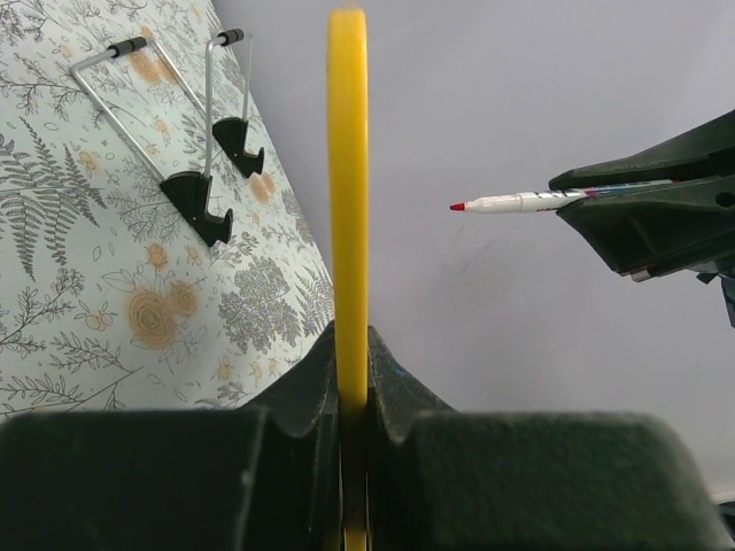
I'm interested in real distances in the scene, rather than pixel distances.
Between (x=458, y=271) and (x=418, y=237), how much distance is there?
0.079 metres

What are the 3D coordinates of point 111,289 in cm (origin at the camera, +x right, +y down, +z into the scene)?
(-16.2, 0.7, 29.4)

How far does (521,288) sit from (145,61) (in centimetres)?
54.7

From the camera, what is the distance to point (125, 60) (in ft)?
1.325

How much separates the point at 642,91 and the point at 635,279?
436mm

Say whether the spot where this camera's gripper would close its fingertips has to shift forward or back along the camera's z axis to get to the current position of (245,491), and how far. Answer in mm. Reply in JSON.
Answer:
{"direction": "back", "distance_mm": 113}

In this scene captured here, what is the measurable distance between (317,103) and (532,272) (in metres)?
0.405

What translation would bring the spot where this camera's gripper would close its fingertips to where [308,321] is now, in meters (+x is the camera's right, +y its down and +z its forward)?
(-0.059, 0.033, 0.400)

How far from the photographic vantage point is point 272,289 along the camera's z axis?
0.497m

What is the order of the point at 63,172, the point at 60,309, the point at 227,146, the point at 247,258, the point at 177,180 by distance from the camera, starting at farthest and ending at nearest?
the point at 227,146, the point at 247,258, the point at 177,180, the point at 63,172, the point at 60,309

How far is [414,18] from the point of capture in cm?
63.1

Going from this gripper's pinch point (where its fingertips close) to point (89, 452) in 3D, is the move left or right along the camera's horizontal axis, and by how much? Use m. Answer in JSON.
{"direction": "left", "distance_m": 0.018}

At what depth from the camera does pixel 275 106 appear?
2.264 ft

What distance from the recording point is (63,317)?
0.256m

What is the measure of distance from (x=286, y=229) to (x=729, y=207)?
46.7 centimetres

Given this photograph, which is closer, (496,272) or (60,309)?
(60,309)

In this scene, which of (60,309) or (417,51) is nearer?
(60,309)

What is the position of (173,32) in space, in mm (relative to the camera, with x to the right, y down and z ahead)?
(-211, -282, 509)

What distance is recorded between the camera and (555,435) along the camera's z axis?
0.033 meters

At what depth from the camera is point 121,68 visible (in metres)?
0.394

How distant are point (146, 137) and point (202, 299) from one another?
15.1cm

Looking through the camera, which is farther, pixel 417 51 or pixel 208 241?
pixel 417 51

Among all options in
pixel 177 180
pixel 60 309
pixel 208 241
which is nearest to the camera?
pixel 60 309

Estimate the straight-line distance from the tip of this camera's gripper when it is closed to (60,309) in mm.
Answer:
200

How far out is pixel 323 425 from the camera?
80 millimetres

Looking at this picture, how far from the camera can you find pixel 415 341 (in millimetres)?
706

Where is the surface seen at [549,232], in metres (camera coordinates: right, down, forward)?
(0.270, -0.067, 0.633)
